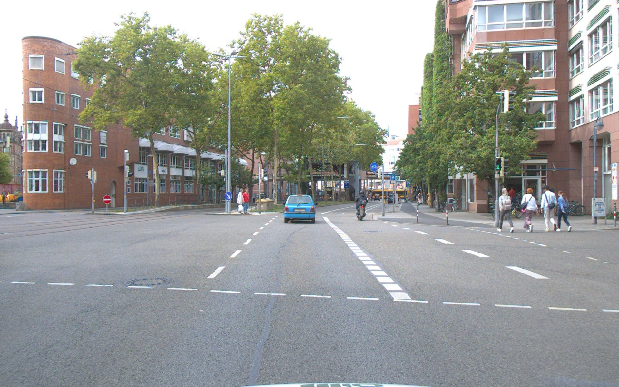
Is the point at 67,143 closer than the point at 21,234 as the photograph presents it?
No

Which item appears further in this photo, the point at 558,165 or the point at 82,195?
the point at 82,195

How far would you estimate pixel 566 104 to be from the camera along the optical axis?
38.7 metres

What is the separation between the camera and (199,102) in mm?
47911

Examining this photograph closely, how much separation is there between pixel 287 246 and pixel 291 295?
666cm

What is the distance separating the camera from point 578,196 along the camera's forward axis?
38362 mm

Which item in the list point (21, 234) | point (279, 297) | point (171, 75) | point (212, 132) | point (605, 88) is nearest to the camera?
point (279, 297)

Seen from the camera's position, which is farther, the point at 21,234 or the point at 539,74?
the point at 539,74

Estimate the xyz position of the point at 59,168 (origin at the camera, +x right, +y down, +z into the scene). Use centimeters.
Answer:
(-2785, -232, 5677)

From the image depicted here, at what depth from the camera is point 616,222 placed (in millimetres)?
25620

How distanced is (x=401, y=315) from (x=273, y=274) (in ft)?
11.4

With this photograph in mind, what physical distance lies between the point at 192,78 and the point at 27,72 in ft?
72.3

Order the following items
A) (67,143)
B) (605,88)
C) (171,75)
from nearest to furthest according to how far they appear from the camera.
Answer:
(605,88) → (171,75) → (67,143)

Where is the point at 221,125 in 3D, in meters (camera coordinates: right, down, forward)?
(-11.78, -7.73, 65.60)

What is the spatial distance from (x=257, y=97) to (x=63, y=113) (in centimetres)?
2580

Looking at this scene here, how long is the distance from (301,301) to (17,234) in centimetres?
1488

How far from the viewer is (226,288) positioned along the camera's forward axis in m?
8.16

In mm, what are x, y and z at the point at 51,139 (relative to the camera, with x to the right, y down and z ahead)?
(-28311, -5270, 56073)

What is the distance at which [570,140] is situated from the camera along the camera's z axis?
38.3 meters

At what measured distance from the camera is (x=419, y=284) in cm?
863

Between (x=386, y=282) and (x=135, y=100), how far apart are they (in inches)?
1611

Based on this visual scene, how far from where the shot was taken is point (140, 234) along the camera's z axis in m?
17.8

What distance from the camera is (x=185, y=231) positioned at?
19.0 metres
